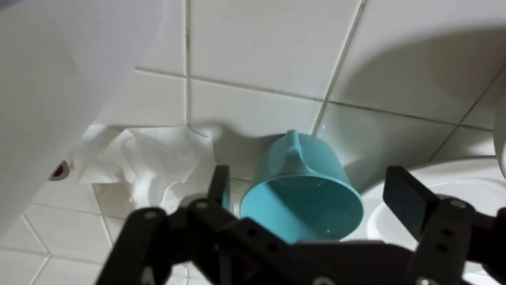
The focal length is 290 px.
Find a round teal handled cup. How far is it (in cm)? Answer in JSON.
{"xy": [302, 191], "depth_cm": 28.0}
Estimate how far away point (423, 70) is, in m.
0.208
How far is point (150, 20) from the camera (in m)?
0.187
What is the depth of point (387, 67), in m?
0.208
